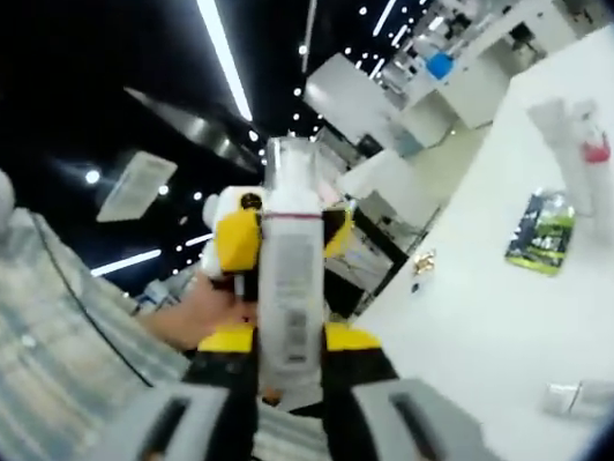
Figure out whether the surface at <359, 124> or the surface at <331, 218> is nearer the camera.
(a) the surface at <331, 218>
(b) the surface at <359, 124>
a
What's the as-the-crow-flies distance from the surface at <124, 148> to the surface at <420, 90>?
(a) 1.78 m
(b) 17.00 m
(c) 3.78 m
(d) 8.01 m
c
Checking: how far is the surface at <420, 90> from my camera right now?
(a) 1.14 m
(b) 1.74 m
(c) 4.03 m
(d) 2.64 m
d
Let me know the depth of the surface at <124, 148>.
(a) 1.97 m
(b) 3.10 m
a
